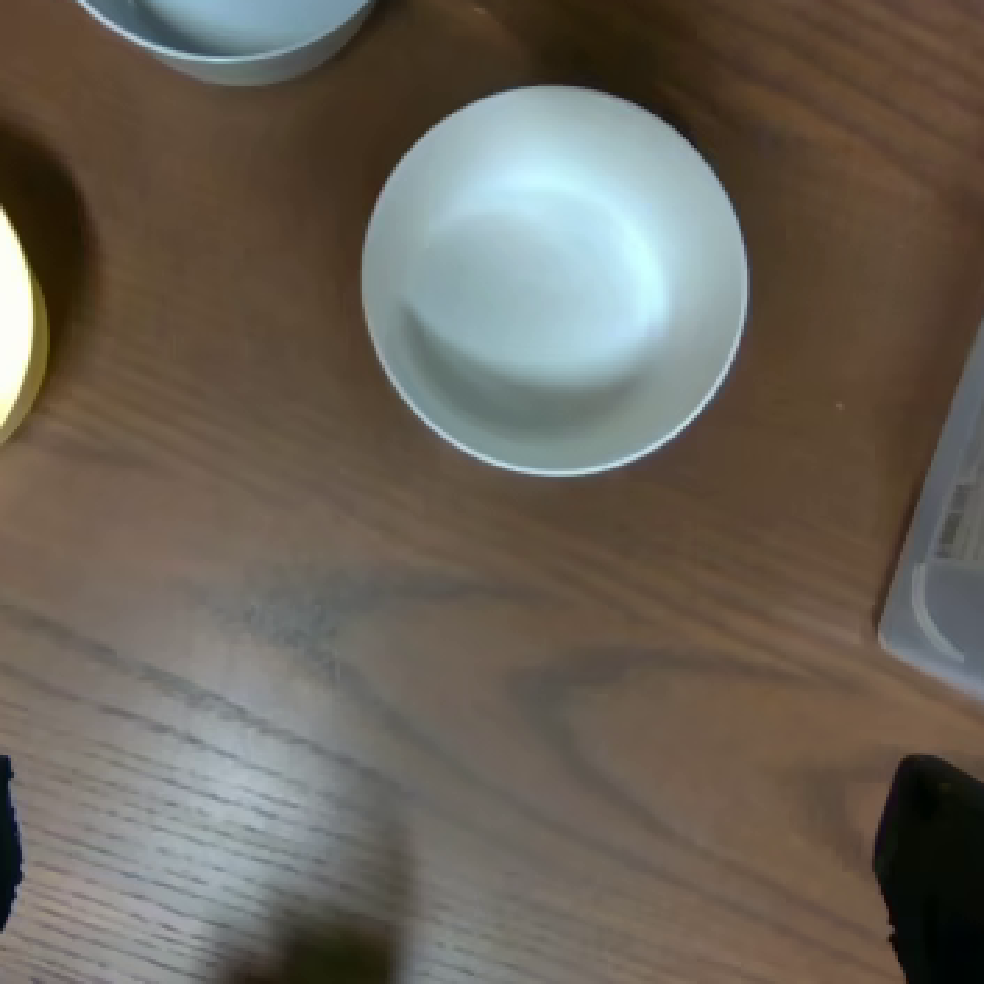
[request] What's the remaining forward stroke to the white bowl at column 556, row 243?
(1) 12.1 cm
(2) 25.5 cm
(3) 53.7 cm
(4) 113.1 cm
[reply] 2
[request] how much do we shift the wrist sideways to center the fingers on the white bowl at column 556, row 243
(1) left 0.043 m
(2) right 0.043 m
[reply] 2
